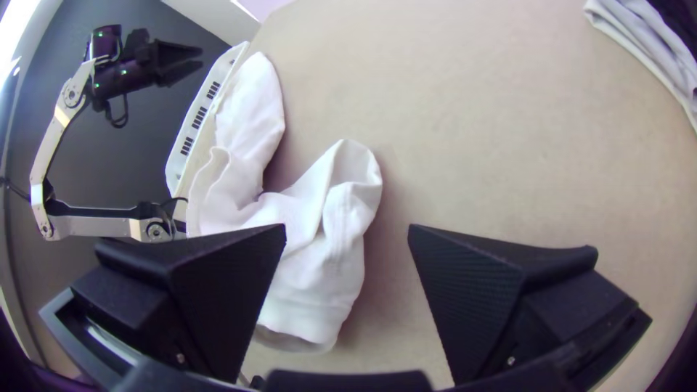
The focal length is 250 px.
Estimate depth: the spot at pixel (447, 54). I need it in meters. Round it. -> I'd say 0.23 meters.
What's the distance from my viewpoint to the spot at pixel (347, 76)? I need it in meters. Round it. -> It's about 0.31 meters away.
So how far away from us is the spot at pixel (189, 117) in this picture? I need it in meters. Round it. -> Roughly 0.92 meters.
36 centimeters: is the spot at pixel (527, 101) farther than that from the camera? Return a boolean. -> False
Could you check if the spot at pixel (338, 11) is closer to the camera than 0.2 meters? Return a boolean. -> False
